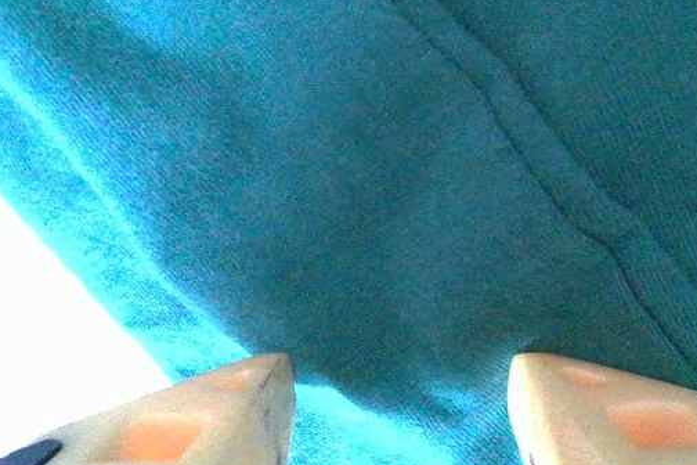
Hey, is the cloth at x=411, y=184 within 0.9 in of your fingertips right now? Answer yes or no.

no

